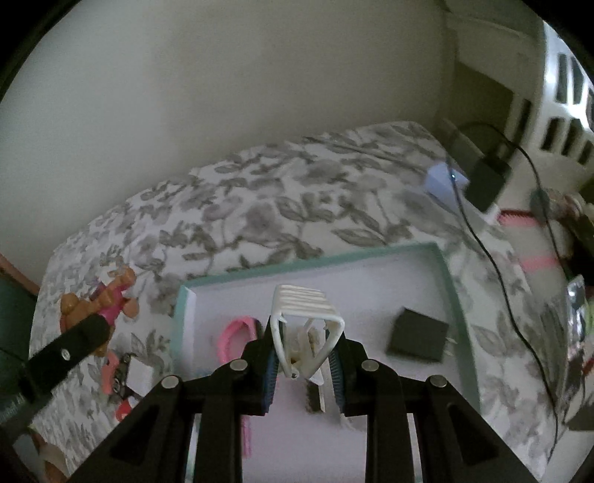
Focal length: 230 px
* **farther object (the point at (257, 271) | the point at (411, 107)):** The point at (411, 107).
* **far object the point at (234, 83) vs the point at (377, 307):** The point at (234, 83).
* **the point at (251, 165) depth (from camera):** 14.8 inches.
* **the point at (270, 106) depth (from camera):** 14.7 inches.
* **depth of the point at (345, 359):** 3.3 inches.
